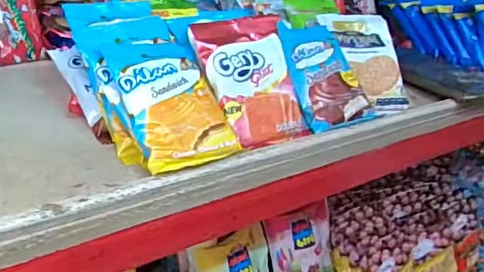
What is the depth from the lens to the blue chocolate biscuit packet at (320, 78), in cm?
42.7
